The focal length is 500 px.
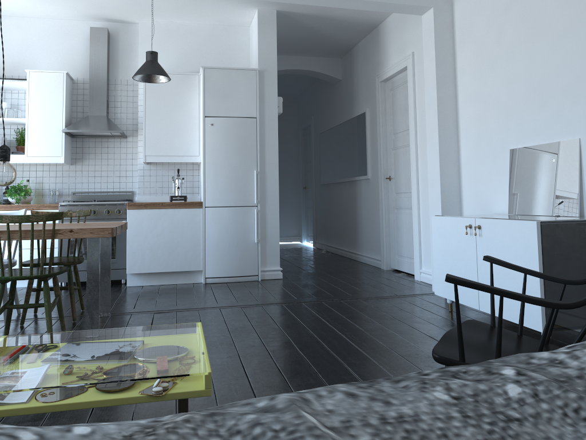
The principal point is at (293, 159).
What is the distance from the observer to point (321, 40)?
709 cm

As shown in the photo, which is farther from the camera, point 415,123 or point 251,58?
point 251,58

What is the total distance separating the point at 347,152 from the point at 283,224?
3476 mm

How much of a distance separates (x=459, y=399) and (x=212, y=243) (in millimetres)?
5398

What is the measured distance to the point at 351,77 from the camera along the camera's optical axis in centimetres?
752

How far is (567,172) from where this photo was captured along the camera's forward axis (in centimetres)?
331

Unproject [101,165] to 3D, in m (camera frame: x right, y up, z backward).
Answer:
(-2.31, -0.07, -6.06)

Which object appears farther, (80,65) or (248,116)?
(80,65)

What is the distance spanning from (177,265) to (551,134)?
3782 millimetres

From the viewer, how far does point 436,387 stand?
20 centimetres

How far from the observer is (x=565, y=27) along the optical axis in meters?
3.37

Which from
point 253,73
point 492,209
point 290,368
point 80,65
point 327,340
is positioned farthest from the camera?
point 80,65

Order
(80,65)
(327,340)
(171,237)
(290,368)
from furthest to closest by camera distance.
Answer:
(80,65), (171,237), (327,340), (290,368)

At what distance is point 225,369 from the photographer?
2618 mm

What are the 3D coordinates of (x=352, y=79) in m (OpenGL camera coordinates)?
(0.88, 1.18, -7.45)

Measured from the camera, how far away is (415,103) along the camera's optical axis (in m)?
5.48

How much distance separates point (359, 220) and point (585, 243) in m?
3.97

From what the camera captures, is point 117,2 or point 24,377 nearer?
point 117,2

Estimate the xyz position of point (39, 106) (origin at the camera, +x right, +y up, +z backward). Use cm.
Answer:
(-282, 60, -561)

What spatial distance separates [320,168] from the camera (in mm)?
9024

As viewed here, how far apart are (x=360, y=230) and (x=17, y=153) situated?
4.42 meters

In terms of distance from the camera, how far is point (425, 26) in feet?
15.9

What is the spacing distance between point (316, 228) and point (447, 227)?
568 cm
